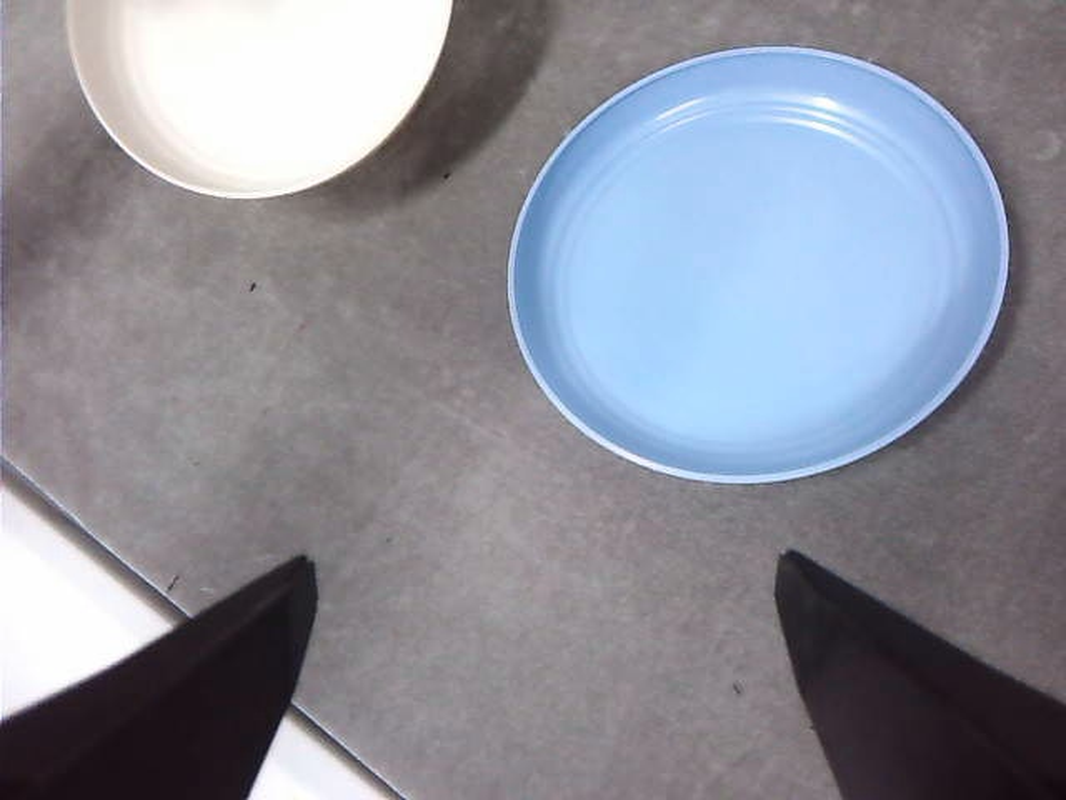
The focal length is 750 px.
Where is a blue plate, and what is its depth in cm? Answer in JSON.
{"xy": [758, 257], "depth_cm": 33.1}
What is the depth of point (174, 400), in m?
0.401
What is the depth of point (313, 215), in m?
0.413
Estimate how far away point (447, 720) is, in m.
0.311
